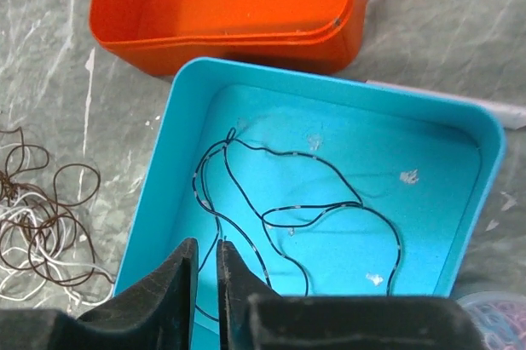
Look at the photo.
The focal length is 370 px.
Is the blue tray seen at x=414, y=146 within 200 mm of the gripper's fingertips in a straight line? Answer yes or no.
Yes
Gripper fingertips to the orange bin seen at x=253, y=25, straight line: more than 470 mm? Answer yes or no.
No
